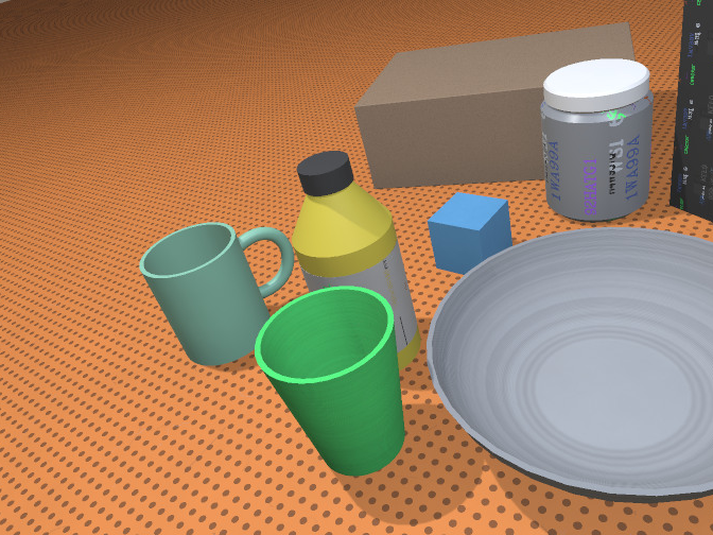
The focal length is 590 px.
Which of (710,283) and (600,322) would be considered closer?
(710,283)

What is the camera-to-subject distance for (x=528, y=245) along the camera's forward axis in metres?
0.381

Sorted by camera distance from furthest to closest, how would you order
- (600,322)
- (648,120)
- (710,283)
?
(648,120) > (600,322) > (710,283)

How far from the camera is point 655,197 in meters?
0.475

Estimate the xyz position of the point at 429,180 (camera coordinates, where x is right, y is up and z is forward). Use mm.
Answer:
(72, 85, 580)

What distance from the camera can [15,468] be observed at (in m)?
0.400

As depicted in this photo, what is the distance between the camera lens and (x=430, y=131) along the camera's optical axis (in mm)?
548

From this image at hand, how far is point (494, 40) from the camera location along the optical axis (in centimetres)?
62.7

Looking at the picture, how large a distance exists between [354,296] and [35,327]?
35.7cm

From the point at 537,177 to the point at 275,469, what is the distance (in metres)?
0.354

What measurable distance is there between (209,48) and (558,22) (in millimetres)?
804

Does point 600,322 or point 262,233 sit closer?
point 600,322

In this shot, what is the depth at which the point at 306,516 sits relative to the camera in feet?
1.033

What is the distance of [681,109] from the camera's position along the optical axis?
412 mm

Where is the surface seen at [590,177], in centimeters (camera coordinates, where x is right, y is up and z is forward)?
(17.8, 6.8, 43.9)

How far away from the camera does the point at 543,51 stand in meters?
0.563

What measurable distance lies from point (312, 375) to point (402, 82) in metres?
0.350
